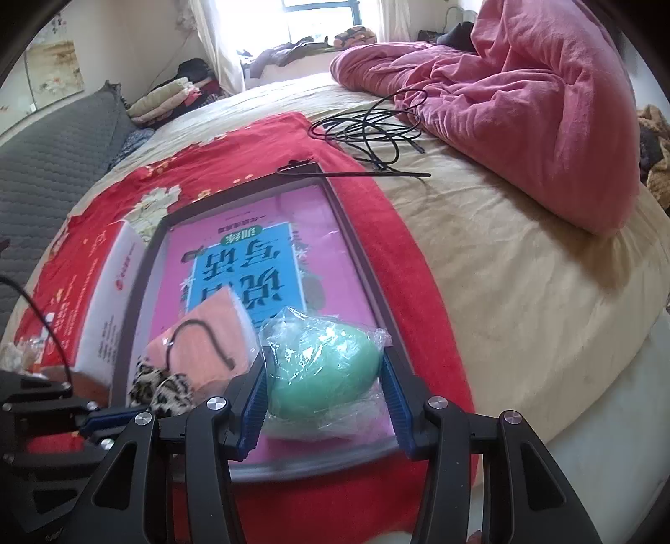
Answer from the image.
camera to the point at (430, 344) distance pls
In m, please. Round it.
Close to 0.16 metres.
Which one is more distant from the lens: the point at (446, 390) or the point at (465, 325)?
The point at (465, 325) is more distant.
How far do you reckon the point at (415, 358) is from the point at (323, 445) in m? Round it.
I get 0.08 metres.
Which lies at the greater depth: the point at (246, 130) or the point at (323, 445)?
The point at (246, 130) is further.
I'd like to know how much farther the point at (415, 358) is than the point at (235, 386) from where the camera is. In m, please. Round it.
It's 0.07 metres farther away.
